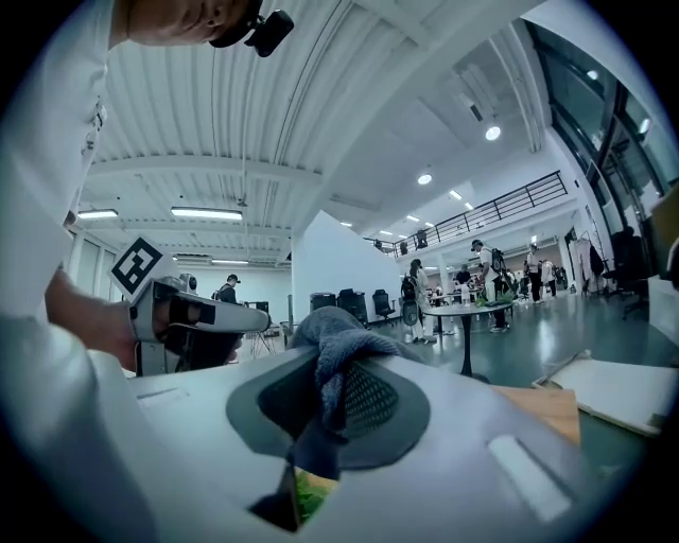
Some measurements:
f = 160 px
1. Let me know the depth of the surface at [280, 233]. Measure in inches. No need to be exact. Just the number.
148
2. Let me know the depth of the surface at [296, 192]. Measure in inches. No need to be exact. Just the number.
98
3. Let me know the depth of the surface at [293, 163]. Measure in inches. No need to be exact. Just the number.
74
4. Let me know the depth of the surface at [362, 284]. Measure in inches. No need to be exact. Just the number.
187
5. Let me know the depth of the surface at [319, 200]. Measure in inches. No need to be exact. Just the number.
94
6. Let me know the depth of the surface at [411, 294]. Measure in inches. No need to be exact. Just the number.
105
